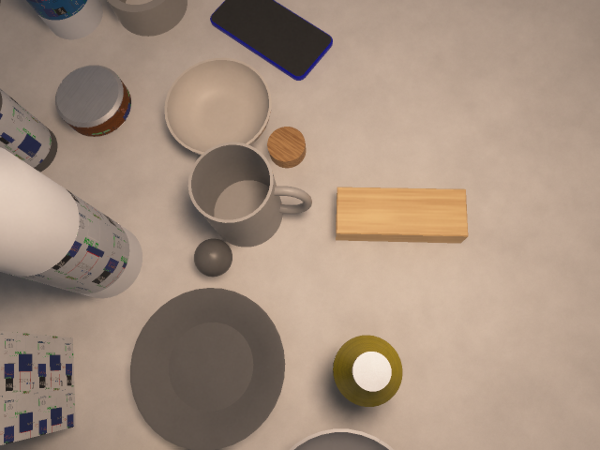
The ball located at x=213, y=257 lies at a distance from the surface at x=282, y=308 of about 98 mm.
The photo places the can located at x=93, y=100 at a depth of 610 mm.
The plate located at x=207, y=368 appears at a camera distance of 549 mm.
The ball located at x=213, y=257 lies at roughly 543 mm from the camera.
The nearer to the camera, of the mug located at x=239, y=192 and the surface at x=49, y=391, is the surface at x=49, y=391.
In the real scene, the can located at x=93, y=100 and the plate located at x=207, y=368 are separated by 347 mm, point to point.
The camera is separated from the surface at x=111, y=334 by 569 mm.
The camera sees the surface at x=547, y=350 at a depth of 538 mm.
